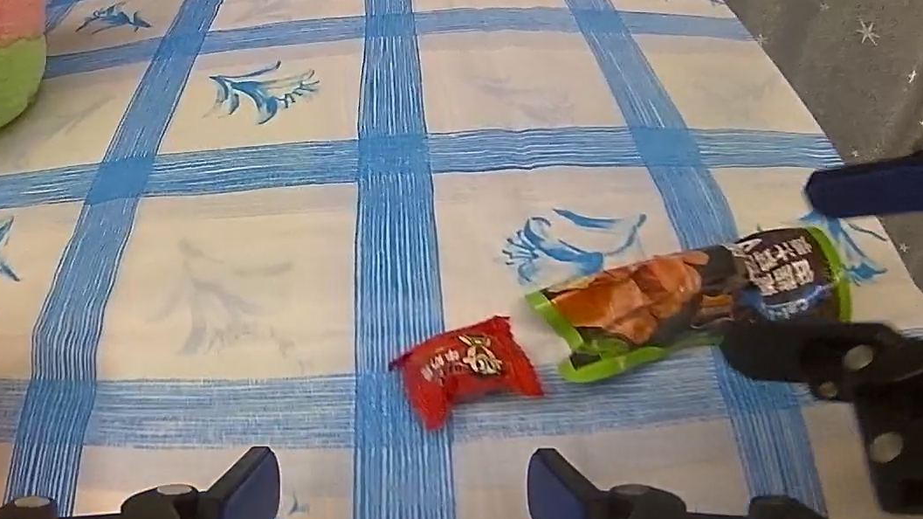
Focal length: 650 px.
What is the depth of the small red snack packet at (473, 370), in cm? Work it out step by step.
Physical size ≈ 3.7 cm
Edges: (406, 392), (525, 354)
Size in pixels = sqrt((525 - 406)^2 + (392 - 354)^2) = 125 px
Distance = focal length * physical size / size in pixels = 650 * 3.7 / 125 = 19.2 cm
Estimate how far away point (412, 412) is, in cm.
18.9
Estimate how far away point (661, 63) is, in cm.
29.4
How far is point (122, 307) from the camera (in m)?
0.21
